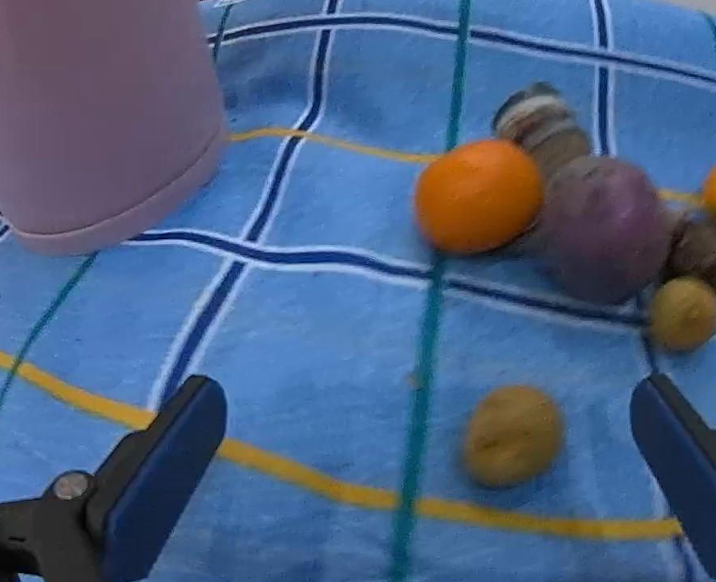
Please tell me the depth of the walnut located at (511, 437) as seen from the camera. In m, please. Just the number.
0.120
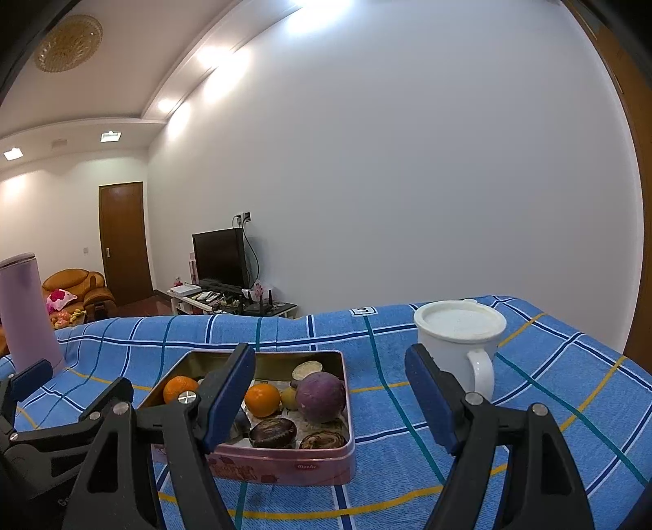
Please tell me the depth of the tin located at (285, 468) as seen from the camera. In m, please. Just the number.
0.145
